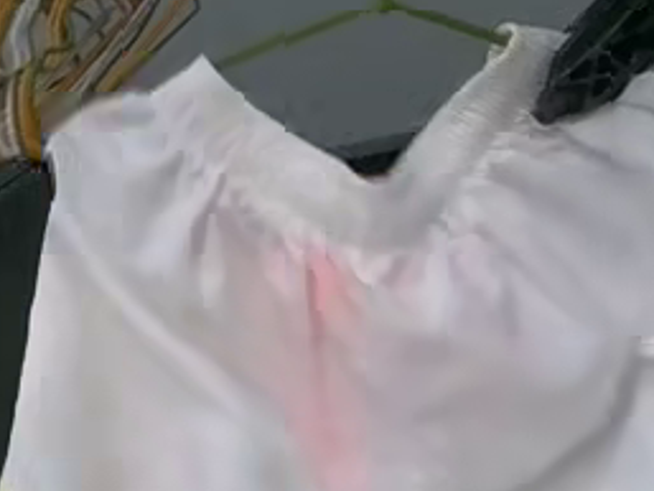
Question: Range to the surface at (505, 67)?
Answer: 388 millimeters

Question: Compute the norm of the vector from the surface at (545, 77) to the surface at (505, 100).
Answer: 19 millimeters

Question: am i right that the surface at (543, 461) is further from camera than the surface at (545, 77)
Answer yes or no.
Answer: no

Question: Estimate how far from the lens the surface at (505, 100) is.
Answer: 386 millimeters

